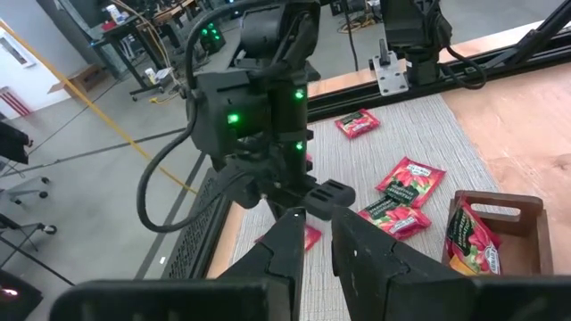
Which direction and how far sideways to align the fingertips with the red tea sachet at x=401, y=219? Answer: Right: 12.9 cm
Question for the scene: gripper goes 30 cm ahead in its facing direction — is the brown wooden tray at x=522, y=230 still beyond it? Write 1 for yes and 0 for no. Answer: 0
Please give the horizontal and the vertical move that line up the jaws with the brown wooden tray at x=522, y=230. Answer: Right: 22.6 cm and down: 10.7 cm
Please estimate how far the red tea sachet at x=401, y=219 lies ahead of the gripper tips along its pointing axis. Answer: ~21.3 cm
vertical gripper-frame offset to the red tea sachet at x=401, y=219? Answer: Down: 13.1 cm
